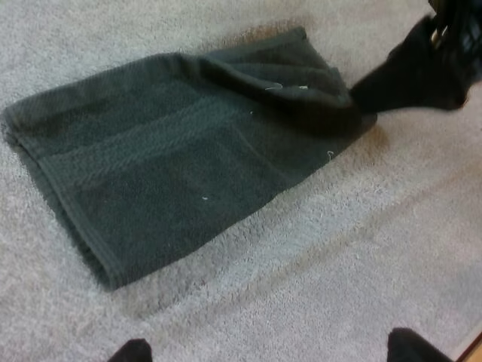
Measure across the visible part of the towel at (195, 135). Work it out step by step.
Physical size: about 13.7 cm
Edges: (145, 58), (247, 215)
Size in the image = sqrt((247 - 145)^2 + (215 - 58)^2) = 187 px
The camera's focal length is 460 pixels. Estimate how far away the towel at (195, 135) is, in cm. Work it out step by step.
Distance from the camera = focal length * physical size / size in the image = 460 * 13.7 / 187 = 33.7 cm
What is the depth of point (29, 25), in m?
0.304
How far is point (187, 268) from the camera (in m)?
0.298
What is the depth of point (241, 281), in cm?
31.3
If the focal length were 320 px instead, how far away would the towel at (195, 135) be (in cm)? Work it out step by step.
Distance from the camera = focal length * physical size / size in the image = 320 * 13.7 / 187 = 23.4 cm
